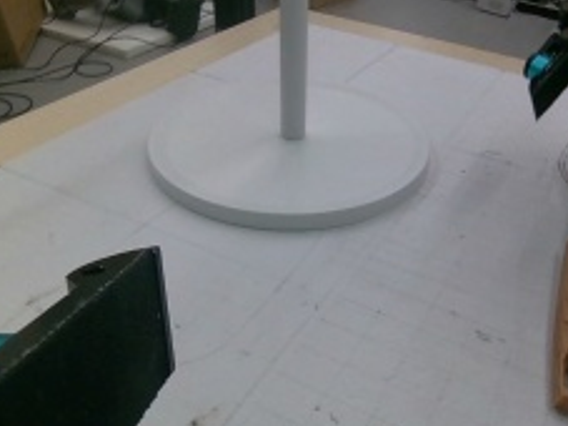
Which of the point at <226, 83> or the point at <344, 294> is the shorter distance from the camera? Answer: point at <344, 294>
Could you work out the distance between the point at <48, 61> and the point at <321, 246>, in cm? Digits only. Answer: 215.6
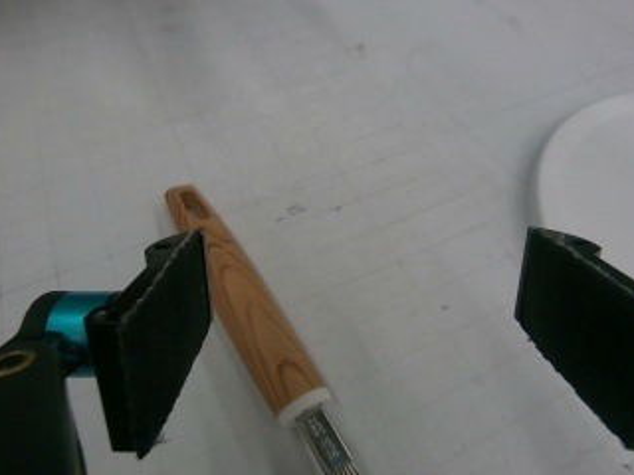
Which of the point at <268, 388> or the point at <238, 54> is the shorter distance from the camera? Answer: point at <268, 388>
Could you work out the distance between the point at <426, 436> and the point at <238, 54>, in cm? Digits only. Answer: 25.2
